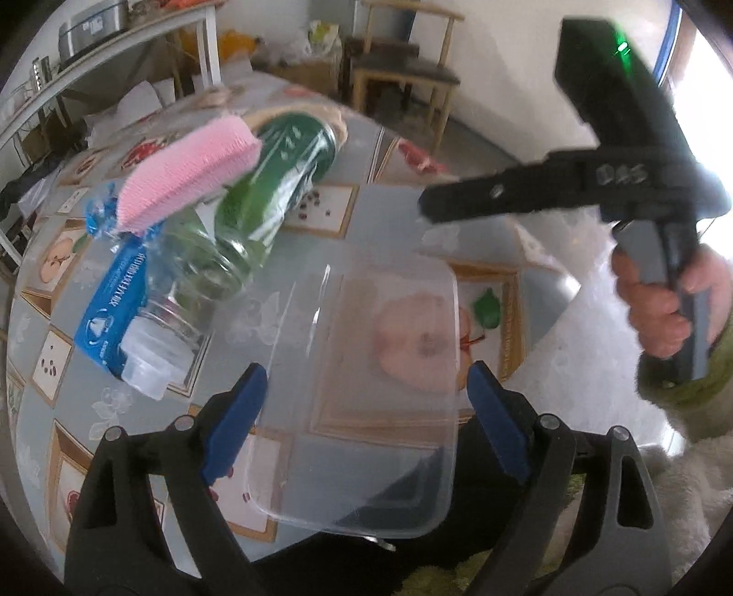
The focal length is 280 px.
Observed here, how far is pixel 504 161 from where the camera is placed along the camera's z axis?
1268mm

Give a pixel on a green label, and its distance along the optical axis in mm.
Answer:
(238, 225), 135 mm

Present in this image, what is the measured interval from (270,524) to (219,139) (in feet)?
0.659

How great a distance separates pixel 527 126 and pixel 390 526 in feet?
5.328

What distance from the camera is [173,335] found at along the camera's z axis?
107mm

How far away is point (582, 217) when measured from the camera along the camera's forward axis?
1.113m

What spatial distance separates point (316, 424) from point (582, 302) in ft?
3.494

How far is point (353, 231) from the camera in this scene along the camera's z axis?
0.214 metres

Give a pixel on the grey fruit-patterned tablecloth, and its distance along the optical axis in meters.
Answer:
(463, 229), 0.222 meters

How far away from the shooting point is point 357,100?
906mm

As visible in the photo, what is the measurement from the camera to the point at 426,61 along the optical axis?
0.923m

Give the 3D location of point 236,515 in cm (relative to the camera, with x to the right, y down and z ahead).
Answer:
(-7.1, 12.0, 10.3)

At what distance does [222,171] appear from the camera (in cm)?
11.5

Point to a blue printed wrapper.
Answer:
(110, 303)

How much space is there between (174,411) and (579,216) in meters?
1.619

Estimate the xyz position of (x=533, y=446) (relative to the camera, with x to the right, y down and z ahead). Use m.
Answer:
(0.048, 0.045, 0.062)

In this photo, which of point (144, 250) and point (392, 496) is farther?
point (144, 250)

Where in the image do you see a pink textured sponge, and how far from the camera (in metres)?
[188, 179], 0.106 metres

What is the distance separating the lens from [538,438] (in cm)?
6.4

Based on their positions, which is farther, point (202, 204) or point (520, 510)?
point (202, 204)

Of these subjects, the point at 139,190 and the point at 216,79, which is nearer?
the point at 139,190
